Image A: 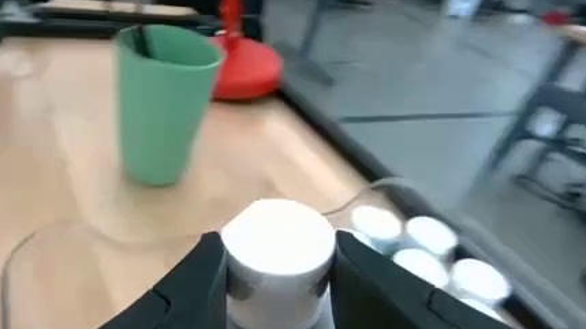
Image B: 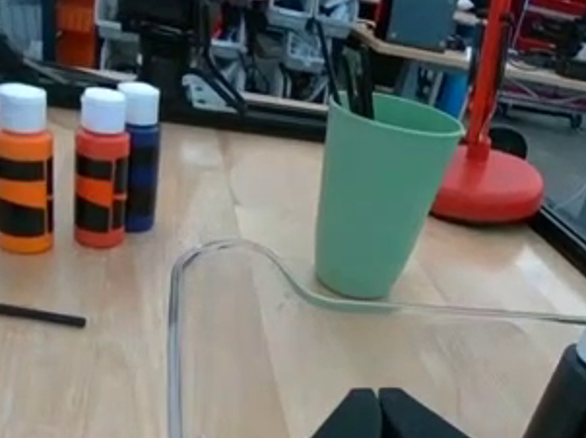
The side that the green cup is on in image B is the right.
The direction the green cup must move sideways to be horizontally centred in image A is right.
